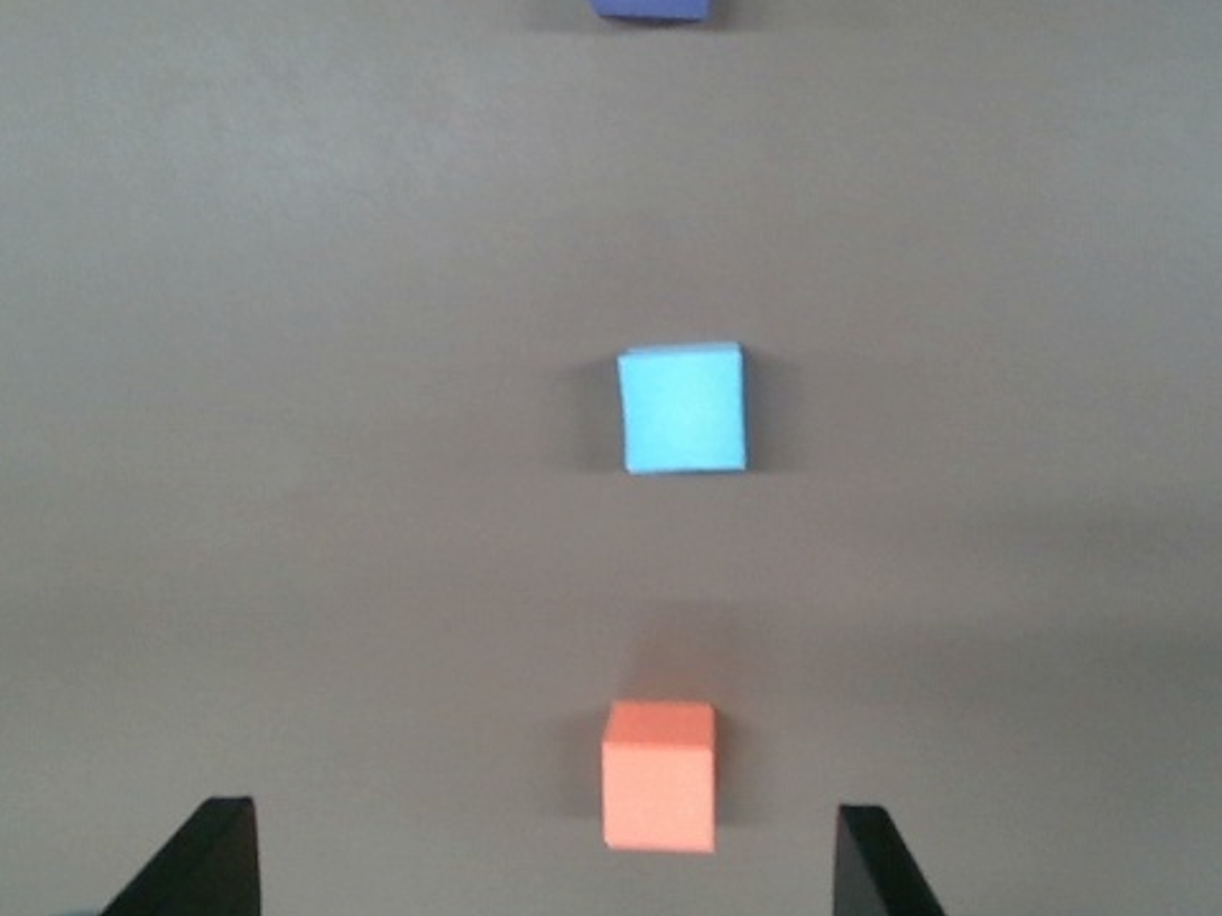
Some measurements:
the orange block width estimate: 0.061 m
